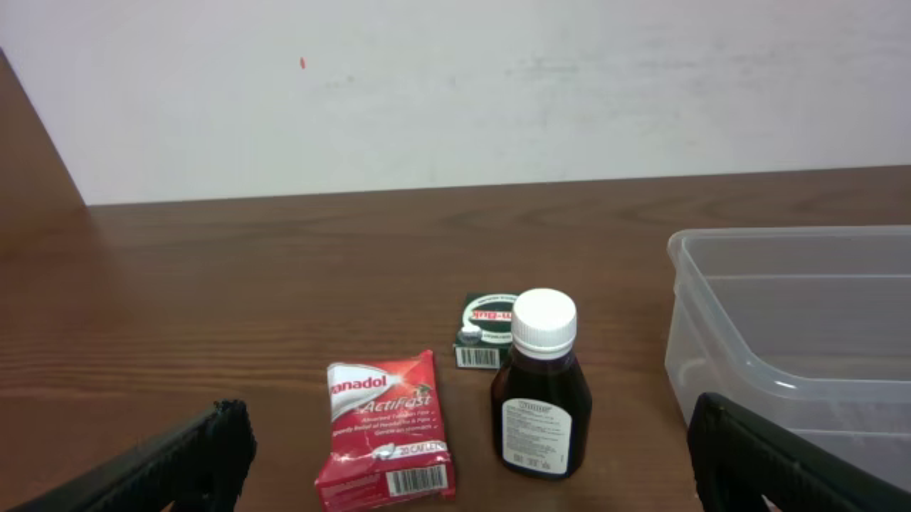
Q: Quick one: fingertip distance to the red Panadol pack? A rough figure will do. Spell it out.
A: Seventeen centimetres
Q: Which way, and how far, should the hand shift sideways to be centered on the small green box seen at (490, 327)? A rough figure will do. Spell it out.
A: Two centimetres right
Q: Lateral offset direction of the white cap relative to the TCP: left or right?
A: Right
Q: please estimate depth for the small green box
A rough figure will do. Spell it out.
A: Thirty-three centimetres
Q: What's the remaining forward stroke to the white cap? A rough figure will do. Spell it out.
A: Ten centimetres
